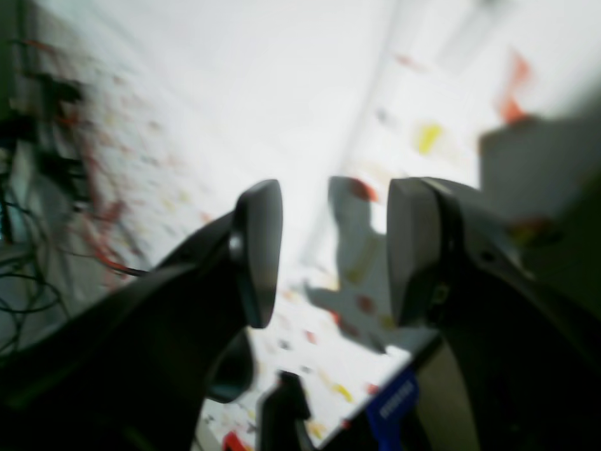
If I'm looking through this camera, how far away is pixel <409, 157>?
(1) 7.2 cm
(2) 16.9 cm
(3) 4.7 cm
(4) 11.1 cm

4

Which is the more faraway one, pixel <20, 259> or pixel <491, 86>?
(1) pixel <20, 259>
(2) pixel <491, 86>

1

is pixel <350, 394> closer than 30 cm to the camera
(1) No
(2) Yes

2

